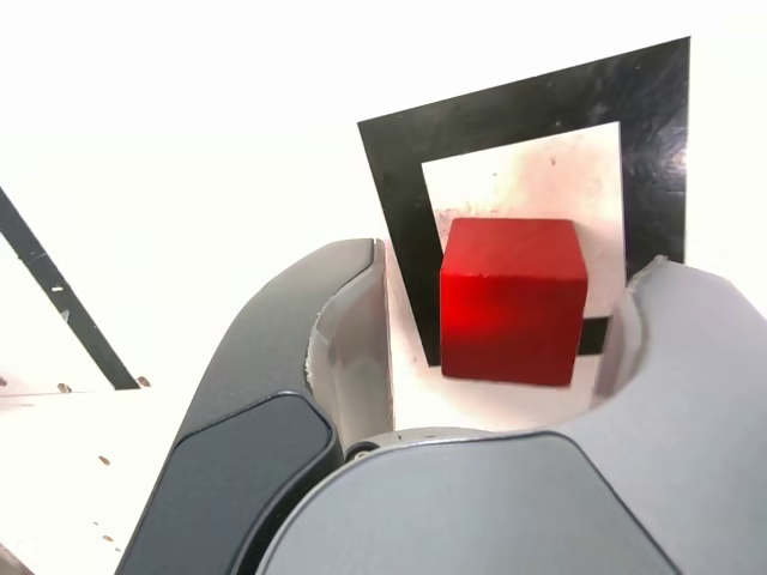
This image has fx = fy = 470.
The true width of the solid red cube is 4 cm.
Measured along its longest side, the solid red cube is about 5 cm.
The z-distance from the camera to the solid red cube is 13 cm.
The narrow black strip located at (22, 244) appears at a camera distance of 23 cm.
